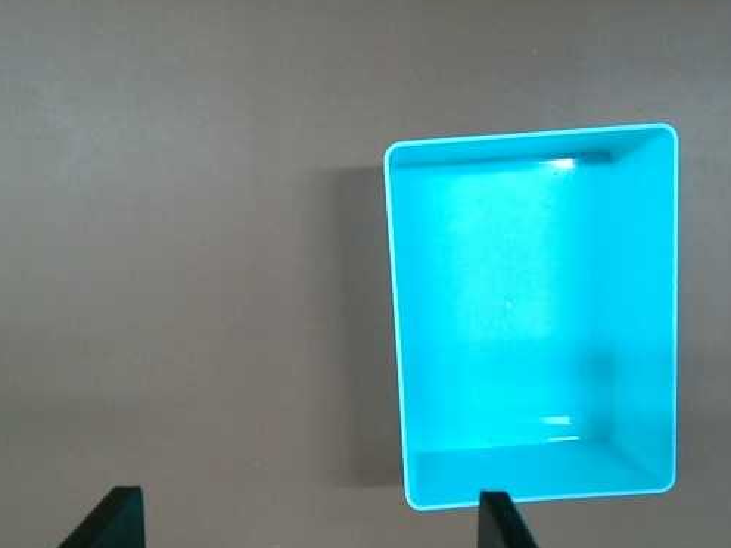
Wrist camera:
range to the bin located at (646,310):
51 centimetres
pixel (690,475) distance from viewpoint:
61 centimetres
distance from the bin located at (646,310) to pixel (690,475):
23 centimetres
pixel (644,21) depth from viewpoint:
56 centimetres
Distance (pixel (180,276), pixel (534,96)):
40 centimetres
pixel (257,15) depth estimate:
55 centimetres
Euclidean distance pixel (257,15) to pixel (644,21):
37 centimetres
